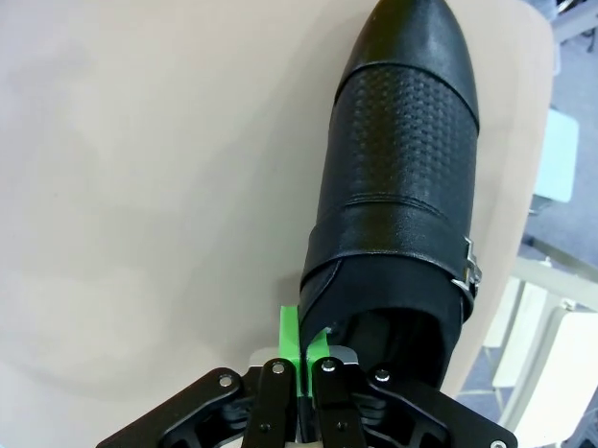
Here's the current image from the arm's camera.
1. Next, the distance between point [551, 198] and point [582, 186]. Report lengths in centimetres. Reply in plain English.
Around 63.8 centimeters, point to point.
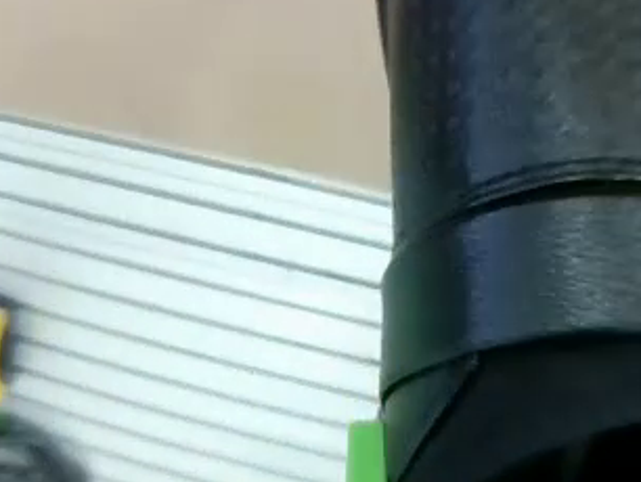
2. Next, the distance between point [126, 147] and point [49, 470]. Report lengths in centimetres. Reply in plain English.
Around 30.0 centimeters, point to point.
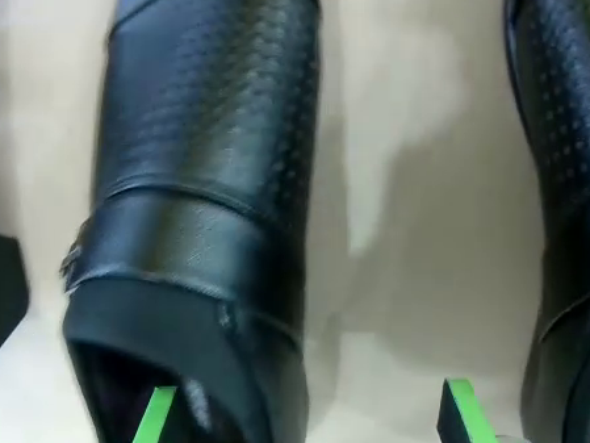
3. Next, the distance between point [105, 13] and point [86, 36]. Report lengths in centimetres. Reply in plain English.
Around 1.4 centimeters, point to point.
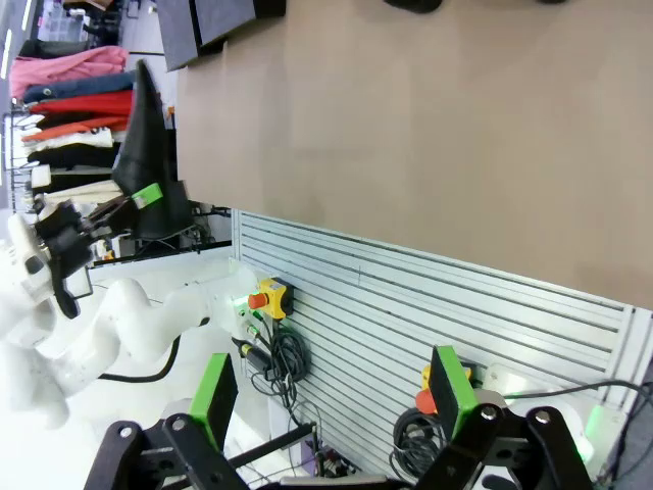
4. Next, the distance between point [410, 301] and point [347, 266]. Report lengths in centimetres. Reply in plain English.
Around 16.1 centimeters, point to point.
